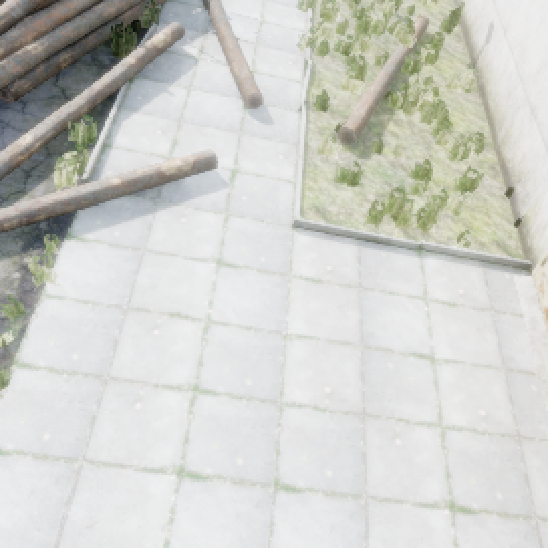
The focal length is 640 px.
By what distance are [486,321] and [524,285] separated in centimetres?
111

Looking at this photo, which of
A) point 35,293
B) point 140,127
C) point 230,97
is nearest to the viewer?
point 35,293

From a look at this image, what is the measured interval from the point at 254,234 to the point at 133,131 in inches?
109

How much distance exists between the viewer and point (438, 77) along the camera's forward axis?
44.0 feet

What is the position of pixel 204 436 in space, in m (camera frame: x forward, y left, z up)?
(7.19, 0.73, -1.75)

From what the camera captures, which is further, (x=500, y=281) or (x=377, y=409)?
(x=500, y=281)

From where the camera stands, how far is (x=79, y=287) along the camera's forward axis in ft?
26.9

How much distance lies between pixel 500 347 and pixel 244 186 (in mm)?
4472

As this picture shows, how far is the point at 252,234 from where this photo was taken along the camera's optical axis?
30.6 ft

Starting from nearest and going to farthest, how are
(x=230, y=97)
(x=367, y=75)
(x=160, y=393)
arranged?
1. (x=160, y=393)
2. (x=230, y=97)
3. (x=367, y=75)

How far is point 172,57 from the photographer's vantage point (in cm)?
1195

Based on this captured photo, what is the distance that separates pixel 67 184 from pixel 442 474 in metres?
6.29

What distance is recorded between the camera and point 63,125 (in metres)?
9.74

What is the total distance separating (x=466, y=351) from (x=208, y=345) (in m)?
3.47

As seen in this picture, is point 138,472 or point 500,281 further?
point 500,281

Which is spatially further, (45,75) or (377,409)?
(45,75)

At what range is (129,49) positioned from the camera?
11.8m

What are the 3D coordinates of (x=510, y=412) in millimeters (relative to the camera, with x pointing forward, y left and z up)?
(8112, -3053, -1747)

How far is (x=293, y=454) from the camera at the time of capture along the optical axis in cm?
723

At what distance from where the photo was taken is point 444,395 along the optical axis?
8.09m

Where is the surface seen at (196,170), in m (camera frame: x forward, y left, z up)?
(9.74, 1.13, 1.58)

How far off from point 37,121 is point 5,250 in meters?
2.68

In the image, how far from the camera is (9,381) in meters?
7.14
